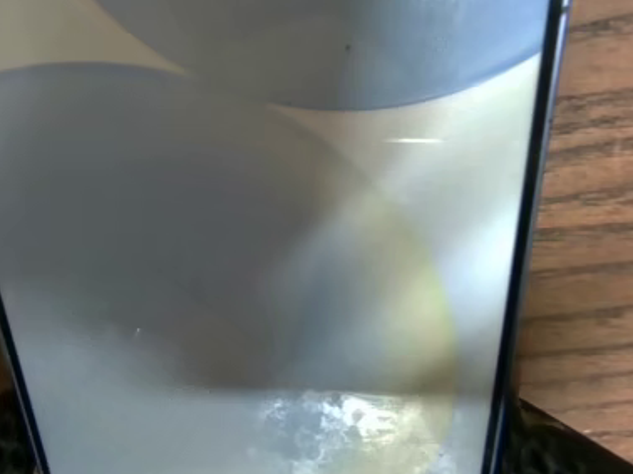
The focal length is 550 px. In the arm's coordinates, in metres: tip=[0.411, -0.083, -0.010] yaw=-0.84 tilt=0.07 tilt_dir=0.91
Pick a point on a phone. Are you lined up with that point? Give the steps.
Phone: pixel (243, 99)
Spot straight below the gripper: (260, 421)
Error right in the image: about -0.002 m
Error up in the image: about 0.057 m
Image right, in the arm's axes = (cos(yaw), sin(yaw)) = (cos(-0.84), sin(-0.84)) = (0.667, -0.745)
Image up, in the arm's axes = (-sin(yaw), cos(yaw)) = (0.745, 0.667)
Move = error right * image right + error up * image up = -0.002 * (0.667, -0.745) + 0.057 * (0.745, 0.667) = (0.041, 0.040) m
New position = tip + move = (0.411, -0.083) + (0.041, 0.040) = (0.452, -0.043) m
Distance to move = sqrt(0.041^2 + 0.040^2) = 0.057 m
Lined up (within 0.02 m)? 0.057 >= 0.02, so no
